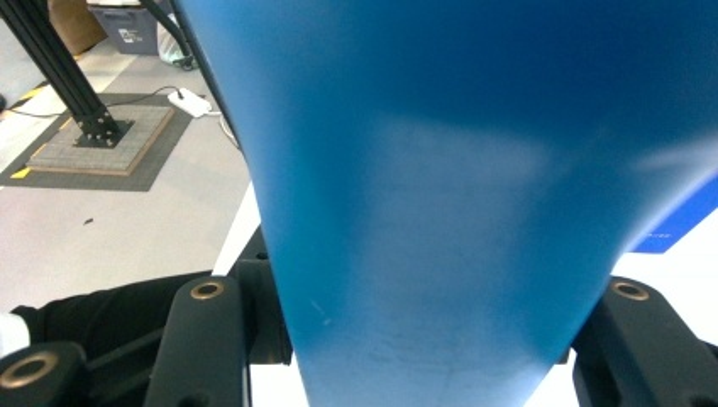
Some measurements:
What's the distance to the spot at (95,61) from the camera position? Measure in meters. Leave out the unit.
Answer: 2.275
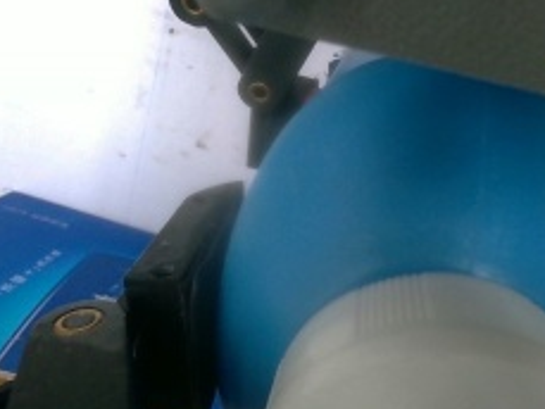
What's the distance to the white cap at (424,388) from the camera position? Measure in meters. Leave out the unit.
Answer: 0.045
